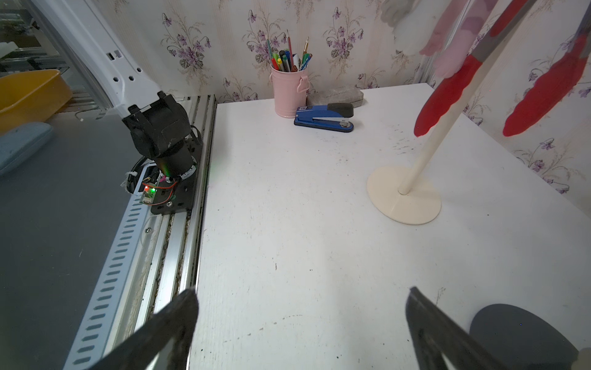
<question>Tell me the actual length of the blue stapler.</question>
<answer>The physical length of the blue stapler comes to roughly 13.7 cm.</answer>
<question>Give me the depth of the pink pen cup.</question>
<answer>The z-distance from the camera to the pink pen cup is 50.7 cm.</answer>
